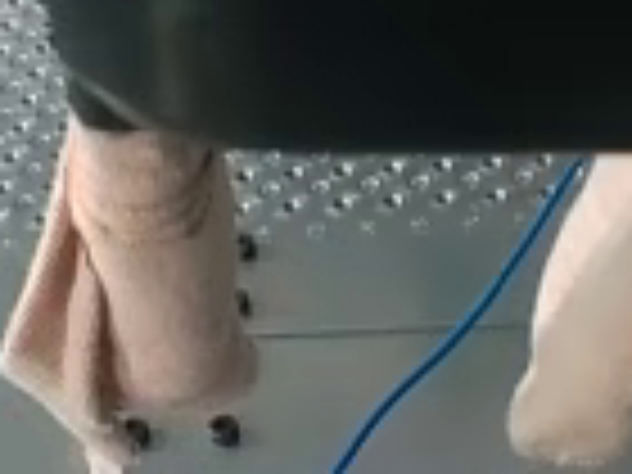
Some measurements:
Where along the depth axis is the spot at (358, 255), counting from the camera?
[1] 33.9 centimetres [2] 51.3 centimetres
[2] 51.3 centimetres
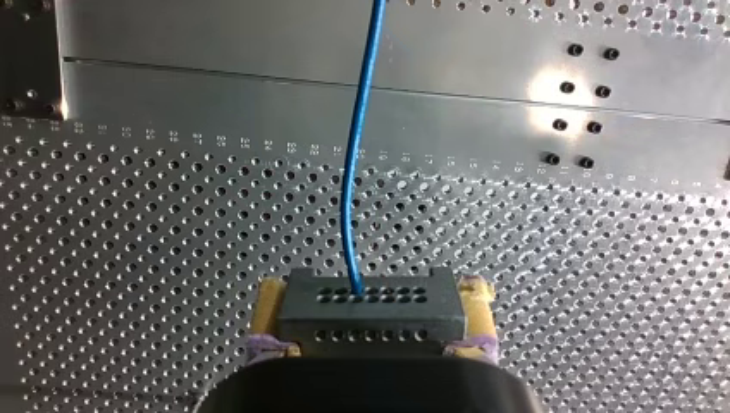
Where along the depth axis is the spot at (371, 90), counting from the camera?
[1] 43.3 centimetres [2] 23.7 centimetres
[1] 43.3 centimetres
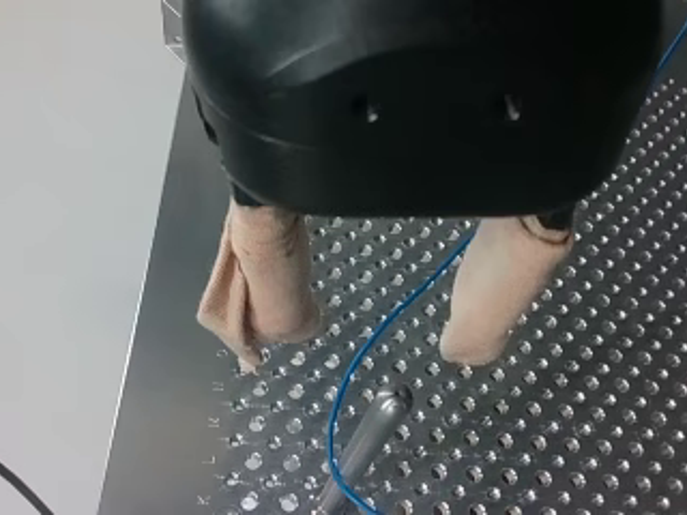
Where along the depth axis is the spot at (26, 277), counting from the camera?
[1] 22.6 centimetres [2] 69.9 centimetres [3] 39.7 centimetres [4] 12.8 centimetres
[3] 39.7 centimetres
